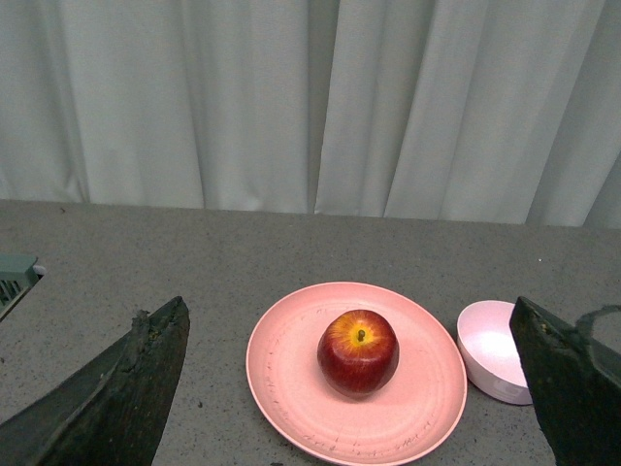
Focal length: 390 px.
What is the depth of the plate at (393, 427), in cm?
39.7
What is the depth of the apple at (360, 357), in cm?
36.1
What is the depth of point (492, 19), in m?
0.536
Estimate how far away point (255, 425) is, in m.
0.366
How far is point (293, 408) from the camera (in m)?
0.378
